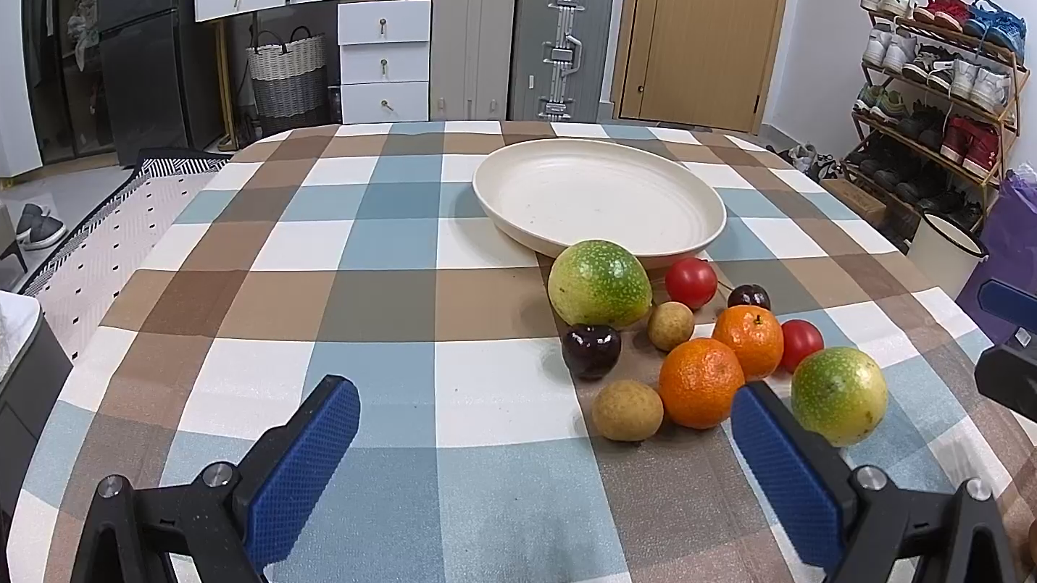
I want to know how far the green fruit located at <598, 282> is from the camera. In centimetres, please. 21.2 cm.
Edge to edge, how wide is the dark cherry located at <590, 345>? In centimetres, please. 2.7 cm.
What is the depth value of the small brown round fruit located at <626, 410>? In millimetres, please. 169 mm.
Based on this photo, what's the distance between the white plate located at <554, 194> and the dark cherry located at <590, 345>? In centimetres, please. 19.0 cm.
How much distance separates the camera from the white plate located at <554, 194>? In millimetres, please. 367 mm.
